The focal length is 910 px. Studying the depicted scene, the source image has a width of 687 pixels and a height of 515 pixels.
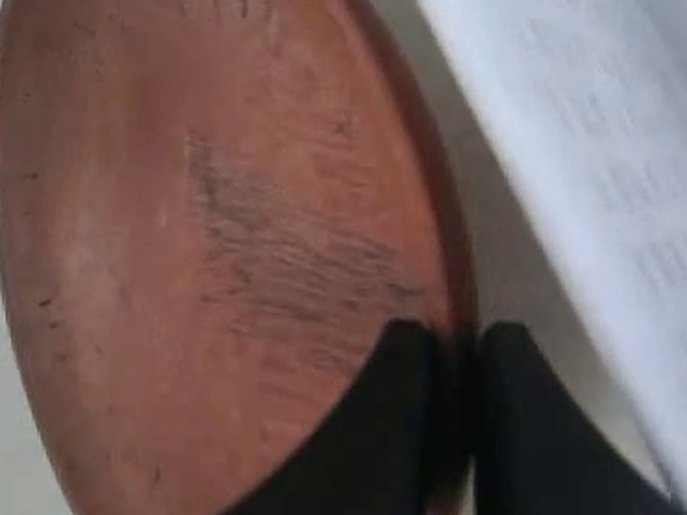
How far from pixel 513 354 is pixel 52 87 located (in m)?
0.125

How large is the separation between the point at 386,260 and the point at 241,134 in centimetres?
3.7

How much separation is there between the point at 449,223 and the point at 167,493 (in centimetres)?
9.2

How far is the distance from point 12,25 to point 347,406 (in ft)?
0.437

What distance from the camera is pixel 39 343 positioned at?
0.207 m

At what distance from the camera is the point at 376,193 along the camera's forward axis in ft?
0.450

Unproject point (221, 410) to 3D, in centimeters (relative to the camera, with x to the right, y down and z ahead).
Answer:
(-2.2, 2.7, 17.2)

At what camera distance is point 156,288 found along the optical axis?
181 millimetres

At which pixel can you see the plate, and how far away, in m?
[195,199], 0.170 m

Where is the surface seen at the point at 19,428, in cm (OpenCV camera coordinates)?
(-8.8, 4.6, 27.0)

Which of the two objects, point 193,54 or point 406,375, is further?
point 193,54

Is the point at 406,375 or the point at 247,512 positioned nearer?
the point at 247,512

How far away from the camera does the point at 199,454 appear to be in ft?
0.581

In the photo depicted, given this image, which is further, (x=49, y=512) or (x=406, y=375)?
(x=49, y=512)

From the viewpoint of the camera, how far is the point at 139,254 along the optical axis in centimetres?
18.3

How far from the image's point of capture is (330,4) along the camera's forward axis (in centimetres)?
12.8

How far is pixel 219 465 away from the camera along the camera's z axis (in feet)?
0.568

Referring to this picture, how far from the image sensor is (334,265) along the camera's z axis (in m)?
0.147

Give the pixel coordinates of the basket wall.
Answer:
(674, 123)
